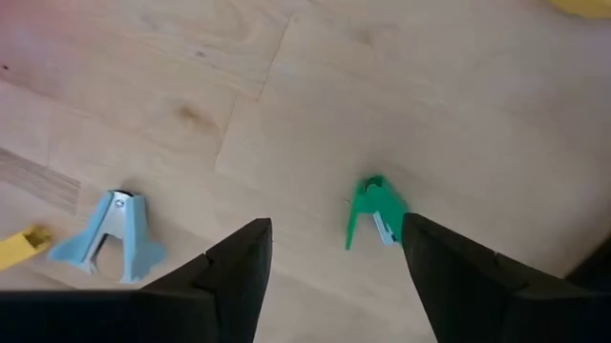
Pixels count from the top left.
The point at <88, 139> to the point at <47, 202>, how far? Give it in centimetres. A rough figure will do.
6

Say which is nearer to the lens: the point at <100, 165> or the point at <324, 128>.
point at <324, 128>

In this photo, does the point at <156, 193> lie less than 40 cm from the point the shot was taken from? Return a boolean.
true

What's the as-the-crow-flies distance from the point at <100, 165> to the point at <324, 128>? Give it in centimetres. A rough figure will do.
14

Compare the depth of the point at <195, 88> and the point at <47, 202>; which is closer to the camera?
point at <195, 88>

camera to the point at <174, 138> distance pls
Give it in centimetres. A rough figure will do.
17

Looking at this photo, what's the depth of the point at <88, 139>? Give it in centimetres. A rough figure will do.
18

